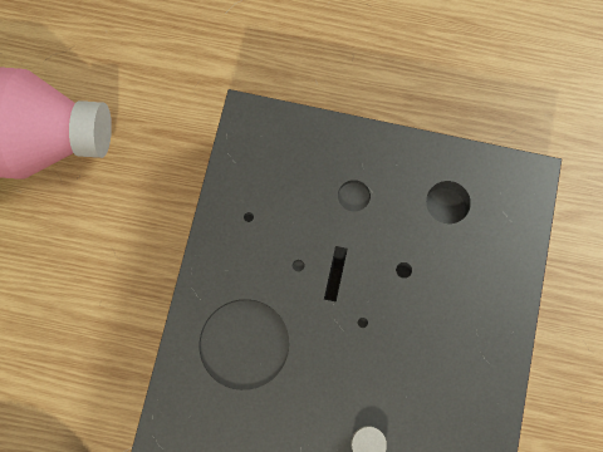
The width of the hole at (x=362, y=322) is 5 mm.
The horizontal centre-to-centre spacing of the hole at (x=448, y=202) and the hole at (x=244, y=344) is 120 mm.
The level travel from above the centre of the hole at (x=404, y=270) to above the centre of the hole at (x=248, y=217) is 79 mm.
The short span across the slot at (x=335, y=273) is 6 mm.
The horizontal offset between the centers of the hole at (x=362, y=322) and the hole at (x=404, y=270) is 32 mm.
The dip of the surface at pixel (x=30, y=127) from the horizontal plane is 38°.
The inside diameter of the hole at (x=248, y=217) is 5 mm.
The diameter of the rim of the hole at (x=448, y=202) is 22 mm.
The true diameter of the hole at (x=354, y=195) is 16 mm.
